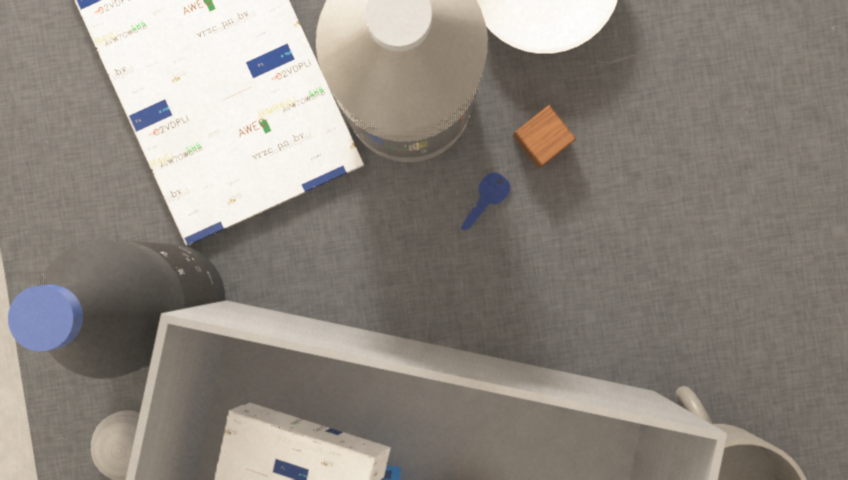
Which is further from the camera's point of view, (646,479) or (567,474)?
(567,474)

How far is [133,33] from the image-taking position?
890mm

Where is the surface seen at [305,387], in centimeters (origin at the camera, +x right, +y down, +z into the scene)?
(-8.1, 10.1, 89.4)

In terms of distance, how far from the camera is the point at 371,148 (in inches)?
34.63

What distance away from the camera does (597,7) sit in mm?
882

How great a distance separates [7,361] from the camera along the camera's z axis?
1.80 meters

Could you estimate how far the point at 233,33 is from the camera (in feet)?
2.92

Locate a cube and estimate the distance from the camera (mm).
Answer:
(543, 137), 870 mm

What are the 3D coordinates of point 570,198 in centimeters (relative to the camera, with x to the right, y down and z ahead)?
(10.1, -2.9, 89.8)

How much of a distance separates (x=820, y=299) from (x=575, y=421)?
0.618 feet

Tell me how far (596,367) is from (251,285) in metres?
0.24

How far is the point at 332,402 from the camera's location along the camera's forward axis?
2.932 ft

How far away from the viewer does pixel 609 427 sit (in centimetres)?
89.3

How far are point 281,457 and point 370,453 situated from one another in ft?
0.18

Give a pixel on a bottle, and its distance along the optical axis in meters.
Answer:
(403, 70), 0.624 meters

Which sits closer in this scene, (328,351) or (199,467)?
(328,351)

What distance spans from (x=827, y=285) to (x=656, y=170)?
14.1cm

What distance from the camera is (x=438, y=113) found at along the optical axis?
66.2 cm
